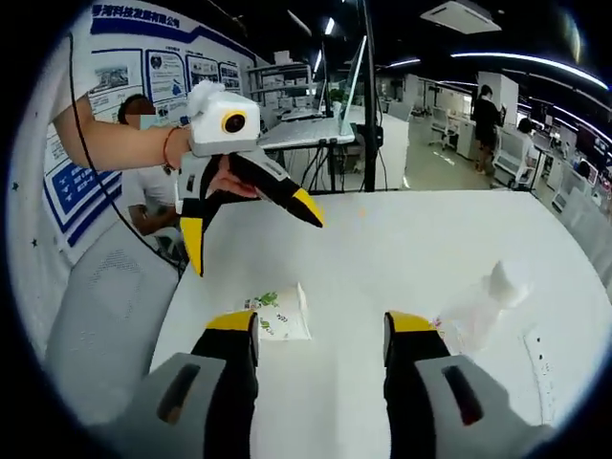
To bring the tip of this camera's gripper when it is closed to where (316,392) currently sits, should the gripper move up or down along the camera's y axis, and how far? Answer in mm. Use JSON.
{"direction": "down", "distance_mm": 133}

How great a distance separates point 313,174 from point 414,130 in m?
3.63

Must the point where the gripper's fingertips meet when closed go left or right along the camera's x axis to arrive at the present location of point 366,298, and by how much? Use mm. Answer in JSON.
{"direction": "right", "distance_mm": 59}

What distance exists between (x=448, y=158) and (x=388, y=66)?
9.345 feet

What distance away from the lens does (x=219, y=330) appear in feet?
0.25

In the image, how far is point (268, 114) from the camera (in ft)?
7.94

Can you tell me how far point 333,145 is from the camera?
0.42m

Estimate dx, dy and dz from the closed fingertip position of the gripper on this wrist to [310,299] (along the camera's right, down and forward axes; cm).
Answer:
(-2.1, 5.4, 14.5)

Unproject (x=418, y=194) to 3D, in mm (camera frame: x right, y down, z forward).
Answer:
(274, -77, 495)

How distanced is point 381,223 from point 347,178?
191.9 centimetres

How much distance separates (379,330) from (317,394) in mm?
113

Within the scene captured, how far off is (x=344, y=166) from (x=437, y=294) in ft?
7.37

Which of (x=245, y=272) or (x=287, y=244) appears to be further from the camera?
(x=287, y=244)

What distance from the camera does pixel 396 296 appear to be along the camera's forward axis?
0.26 m

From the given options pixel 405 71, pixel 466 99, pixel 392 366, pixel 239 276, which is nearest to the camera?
pixel 392 366

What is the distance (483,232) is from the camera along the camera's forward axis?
1.141 ft

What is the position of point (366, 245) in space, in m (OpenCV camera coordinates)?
(0.089, 0.040, 0.355)

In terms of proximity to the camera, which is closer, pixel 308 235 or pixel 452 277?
pixel 452 277

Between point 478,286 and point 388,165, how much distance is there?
69.49 inches

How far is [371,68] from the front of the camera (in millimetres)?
411

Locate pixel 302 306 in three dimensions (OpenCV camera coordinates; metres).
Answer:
(-0.016, 0.088, 0.200)

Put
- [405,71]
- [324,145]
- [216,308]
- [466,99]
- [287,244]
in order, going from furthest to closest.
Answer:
[405,71] > [466,99] > [324,145] > [287,244] > [216,308]

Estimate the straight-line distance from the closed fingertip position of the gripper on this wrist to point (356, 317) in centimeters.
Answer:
14.2

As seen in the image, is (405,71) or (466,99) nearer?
(466,99)

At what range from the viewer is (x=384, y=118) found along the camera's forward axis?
167.2 cm

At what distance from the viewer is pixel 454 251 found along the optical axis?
0.32 m

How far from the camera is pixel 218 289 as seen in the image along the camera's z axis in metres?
0.29
